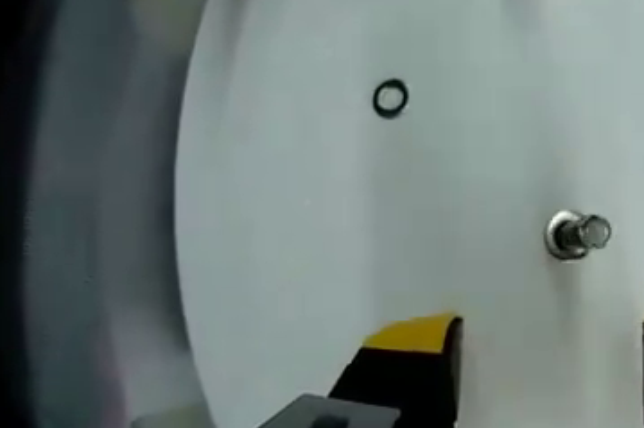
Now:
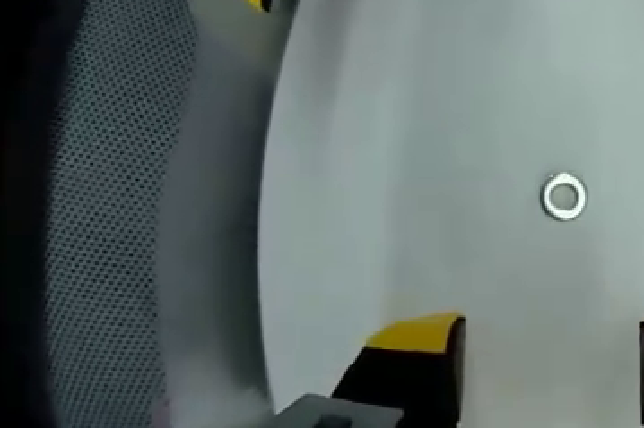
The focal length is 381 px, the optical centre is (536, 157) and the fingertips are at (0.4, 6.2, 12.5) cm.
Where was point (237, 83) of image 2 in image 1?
[160, 64]
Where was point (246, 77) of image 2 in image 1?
[165, 61]
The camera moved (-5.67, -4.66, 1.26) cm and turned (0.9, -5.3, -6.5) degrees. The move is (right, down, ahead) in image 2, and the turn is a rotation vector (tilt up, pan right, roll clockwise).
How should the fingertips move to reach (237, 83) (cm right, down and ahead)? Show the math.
Same point in image 1: (160, 64)
Lens distortion: too large to triangulate
Depth by eye ≈ 16.9 cm
Right of the camera ≈ -17.5 cm
Down from the camera ≈ -4.3 cm
Offset = (right, down, depth) - fingertips = (-17.5, -4.3, 16.9) - (0.4, 6.2, 12.5) = (-17.9, -10.5, 4.4) cm
Between the fingers? no
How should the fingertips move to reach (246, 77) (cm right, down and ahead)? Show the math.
Same point in image 1: (165, 61)
Lens distortion: too large to triangulate
Depth by eye ≈ 17.3 cm
Right of the camera ≈ -17.1 cm
Down from the camera ≈ -4.7 cm
Offset = (right, down, depth) - fingertips = (-17.1, -4.7, 17.3) - (0.4, 6.2, 12.5) = (-17.5, -10.9, 4.8) cm
Between the fingers? no
